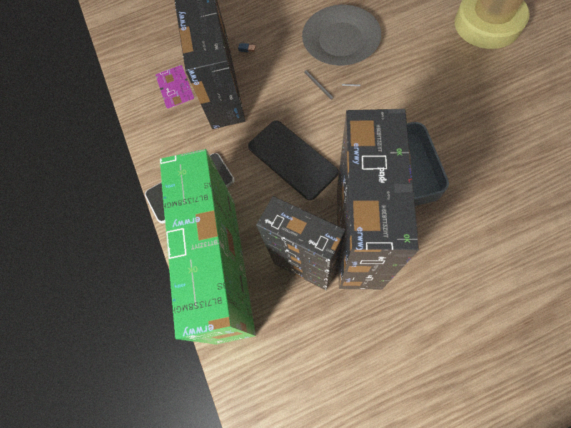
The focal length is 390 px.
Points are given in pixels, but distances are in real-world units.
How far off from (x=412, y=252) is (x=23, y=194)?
5.853 ft

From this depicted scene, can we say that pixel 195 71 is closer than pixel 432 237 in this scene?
Yes

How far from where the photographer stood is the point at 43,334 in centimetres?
143.0

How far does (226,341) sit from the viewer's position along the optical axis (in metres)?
0.540

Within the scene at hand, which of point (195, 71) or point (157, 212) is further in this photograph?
point (157, 212)

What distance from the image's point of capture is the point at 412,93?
679mm

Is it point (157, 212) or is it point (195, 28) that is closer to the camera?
point (195, 28)

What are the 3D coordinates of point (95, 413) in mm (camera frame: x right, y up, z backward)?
(-651, -683, -1322)

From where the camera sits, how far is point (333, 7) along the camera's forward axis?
2.438ft

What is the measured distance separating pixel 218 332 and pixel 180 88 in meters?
0.488

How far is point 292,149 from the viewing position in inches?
25.56

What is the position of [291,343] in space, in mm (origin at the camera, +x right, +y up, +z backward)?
(9, -184, -549)

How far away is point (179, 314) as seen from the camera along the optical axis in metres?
0.404

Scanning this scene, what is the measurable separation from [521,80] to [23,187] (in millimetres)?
1830

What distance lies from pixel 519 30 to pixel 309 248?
58.5 cm

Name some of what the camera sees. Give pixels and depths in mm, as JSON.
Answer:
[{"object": "card", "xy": [174, 86], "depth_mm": 724}, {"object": "phone", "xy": [293, 160], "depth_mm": 642}, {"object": "plug", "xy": [246, 48], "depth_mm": 732}, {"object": "box", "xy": [204, 252], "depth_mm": 426}]

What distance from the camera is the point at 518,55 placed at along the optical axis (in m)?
0.690

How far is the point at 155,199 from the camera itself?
0.636 meters
